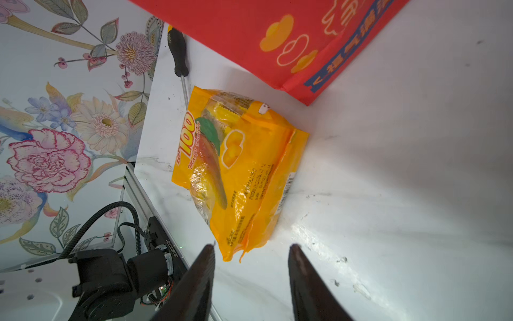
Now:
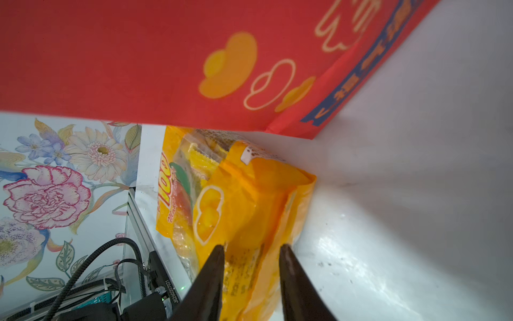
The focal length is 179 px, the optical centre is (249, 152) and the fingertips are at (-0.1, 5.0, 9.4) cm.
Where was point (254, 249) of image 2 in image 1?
[267, 165]
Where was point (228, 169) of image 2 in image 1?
[248, 118]
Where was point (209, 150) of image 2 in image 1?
[234, 106]
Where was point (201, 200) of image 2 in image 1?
[227, 139]
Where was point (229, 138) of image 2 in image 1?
[249, 98]
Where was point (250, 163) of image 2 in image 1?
[267, 112]
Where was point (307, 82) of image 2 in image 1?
[312, 53]
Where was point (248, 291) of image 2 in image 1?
[260, 199]
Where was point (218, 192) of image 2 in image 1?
[241, 134]
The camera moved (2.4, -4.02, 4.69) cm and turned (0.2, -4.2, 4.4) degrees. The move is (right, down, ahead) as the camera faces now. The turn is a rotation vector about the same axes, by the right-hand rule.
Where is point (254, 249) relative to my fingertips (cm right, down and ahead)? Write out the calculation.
In image 1: (267, 165)
Lens distortion: small
With the camera's turn undone = (267, 165) rotated by (-0.2, 4.2, -4.4) degrees = (281, 164)
Shift in y = 164 - 249 = -85 px
Pixels from centre = 164 - 152 = 12 px
Depth = (focal length × move down - pixels from centre × move ahead) / shift = (179 × (-4.02) - 12 × 4.69) / (-85) = (-719.58 - 56.28) / (-85) = -775.86 / (-85) = 9.1 cm
Right of the camera ≈ 0.2 cm
Down from the camera ≈ 4.6 cm
Offset = (right, down, depth) - fingertips = (0.2, 4.6, 9.1) - (-0.1, 5.0, 9.4) = (0.3, -0.4, -0.3) cm
Between the fingers? yes
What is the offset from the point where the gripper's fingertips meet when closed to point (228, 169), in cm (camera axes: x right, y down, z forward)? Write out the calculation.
In image 1: (248, 118)
Lens distortion: small, but non-square pixels can throw off triangulation
Estimated depth ≈ 12.1 cm
Right of the camera = (x - centre x) × depth / focal length = (228 - 249) × 12.1 / 179 = -1.4 cm
Down from the camera = (y - centre y) × depth / focal length = (169 - 152) × 12.1 / 179 = 1.1 cm
Offset = (right, down, depth) - fingertips = (-1.4, 1.1, 12.1) - (-0.1, 5.0, 9.4) = (-1.3, -3.9, 2.7) cm
Between the fingers? no
